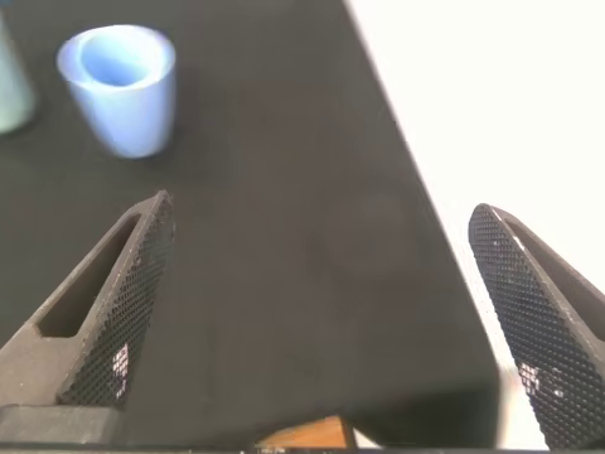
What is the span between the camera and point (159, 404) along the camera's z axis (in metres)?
0.307

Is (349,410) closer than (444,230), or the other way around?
(349,410)

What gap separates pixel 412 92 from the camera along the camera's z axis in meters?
0.511

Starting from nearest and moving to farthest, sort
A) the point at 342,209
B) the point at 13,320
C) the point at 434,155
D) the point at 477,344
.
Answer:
the point at 13,320 < the point at 477,344 < the point at 342,209 < the point at 434,155

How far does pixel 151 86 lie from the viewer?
1.090 feet

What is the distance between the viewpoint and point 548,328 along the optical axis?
0.090 metres

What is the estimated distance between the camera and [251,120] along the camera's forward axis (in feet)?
1.503

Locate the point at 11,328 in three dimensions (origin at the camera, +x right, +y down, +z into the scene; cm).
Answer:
(-22.9, 8.0, 31.2)

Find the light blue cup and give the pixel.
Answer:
(124, 87)

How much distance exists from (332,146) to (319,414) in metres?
0.275

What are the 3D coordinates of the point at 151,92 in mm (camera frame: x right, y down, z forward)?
(-125, -112, 337)

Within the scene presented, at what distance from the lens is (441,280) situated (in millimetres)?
401

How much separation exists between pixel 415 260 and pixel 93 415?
37.2cm

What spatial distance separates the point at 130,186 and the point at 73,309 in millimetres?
332

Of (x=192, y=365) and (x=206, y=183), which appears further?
(x=206, y=183)

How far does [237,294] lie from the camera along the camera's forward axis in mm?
359

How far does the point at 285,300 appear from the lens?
36.4 cm

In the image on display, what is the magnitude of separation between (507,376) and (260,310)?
228 mm
